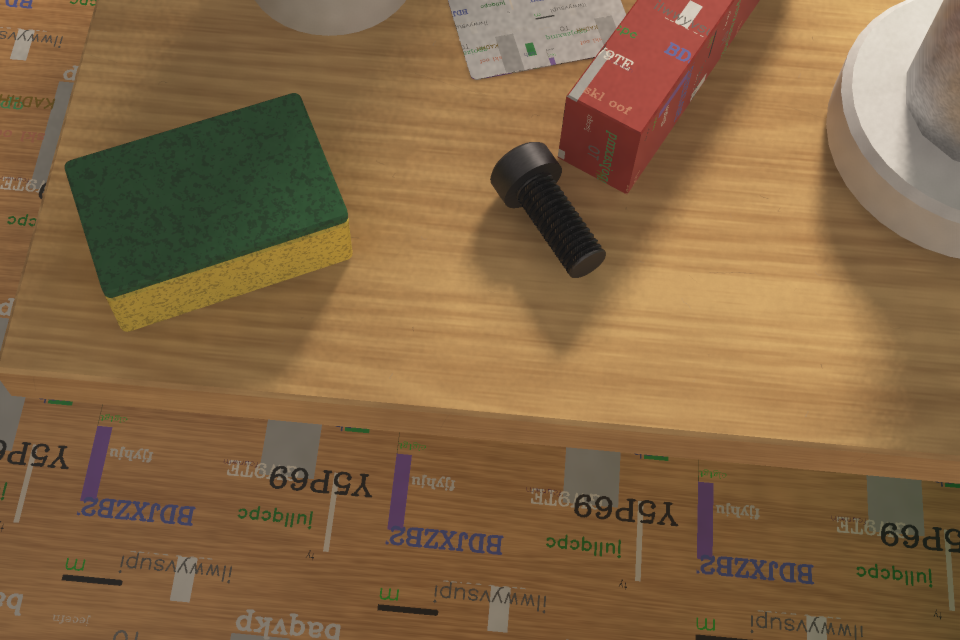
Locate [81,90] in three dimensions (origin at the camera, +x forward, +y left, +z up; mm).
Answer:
(653, 194, 112)

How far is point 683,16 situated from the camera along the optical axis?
0.62 m

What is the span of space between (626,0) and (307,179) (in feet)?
0.68

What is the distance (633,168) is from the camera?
0.61 metres

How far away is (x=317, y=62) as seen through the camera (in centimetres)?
66.4

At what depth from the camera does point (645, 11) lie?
61.9cm

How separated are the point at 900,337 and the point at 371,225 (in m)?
0.25

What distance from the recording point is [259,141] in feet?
1.95

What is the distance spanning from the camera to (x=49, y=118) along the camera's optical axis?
149.0 centimetres

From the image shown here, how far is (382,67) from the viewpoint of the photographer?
2.178 feet

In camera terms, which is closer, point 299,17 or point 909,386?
point 909,386

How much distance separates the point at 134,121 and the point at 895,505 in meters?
0.92

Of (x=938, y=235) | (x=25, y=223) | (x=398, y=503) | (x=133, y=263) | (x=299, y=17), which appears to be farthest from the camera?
(x=25, y=223)

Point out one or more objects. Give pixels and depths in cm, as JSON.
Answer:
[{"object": "sponge", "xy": [209, 211], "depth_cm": 57.9}]

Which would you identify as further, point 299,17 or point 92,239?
point 299,17

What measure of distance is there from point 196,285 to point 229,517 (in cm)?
74.8

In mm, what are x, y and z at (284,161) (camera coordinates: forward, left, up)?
(591, 86, 70)

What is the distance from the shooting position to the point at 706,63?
643 millimetres
